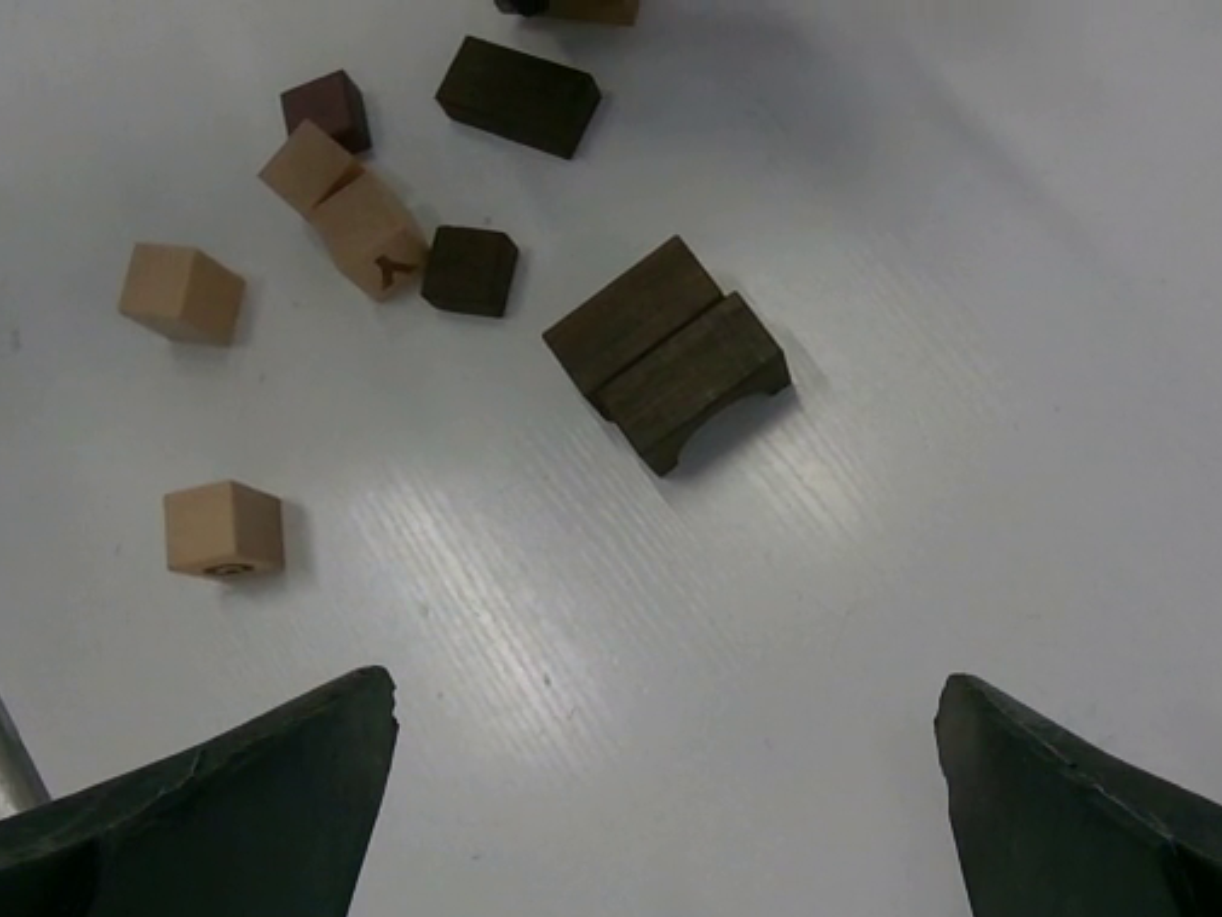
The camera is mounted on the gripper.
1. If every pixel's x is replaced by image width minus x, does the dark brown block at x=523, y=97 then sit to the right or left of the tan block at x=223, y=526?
left
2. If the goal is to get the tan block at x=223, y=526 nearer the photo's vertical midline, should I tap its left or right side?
left
